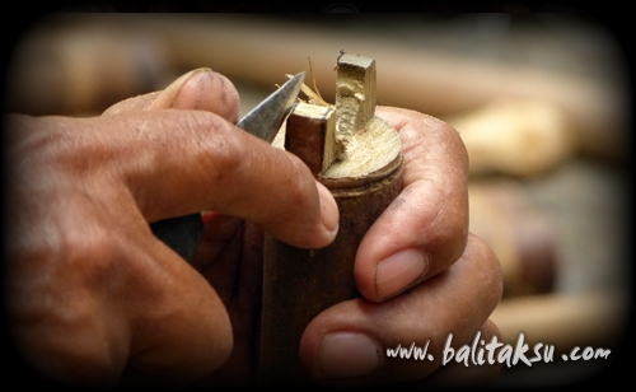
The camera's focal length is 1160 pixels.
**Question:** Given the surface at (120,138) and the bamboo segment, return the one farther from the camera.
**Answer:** The more distant is the bamboo segment.

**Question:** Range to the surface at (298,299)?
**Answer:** About 306 millimeters.

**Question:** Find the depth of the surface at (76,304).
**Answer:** About 243 millimeters.

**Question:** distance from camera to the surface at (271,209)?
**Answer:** Estimated at 268 millimeters.

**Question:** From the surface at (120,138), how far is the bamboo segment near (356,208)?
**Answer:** 71 millimeters or so.

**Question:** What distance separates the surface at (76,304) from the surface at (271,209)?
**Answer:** roughly 51 millimeters

